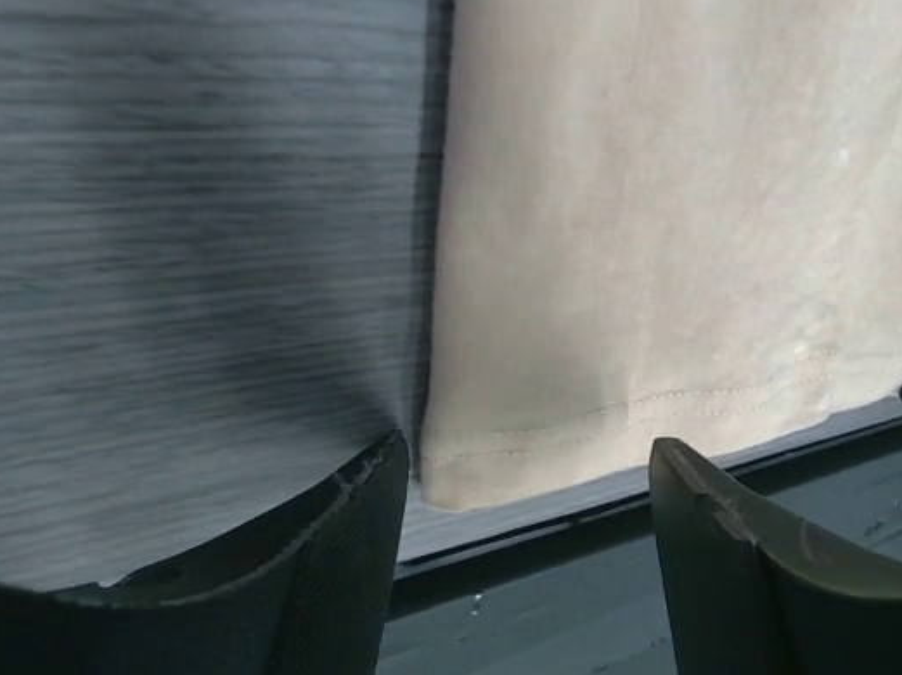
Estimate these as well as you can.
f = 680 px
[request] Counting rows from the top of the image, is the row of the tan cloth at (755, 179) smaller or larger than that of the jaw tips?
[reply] Smaller.
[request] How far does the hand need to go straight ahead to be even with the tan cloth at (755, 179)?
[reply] 5.2 centimeters.
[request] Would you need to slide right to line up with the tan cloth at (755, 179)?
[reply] Yes.
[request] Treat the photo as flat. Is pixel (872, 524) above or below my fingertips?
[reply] Below.
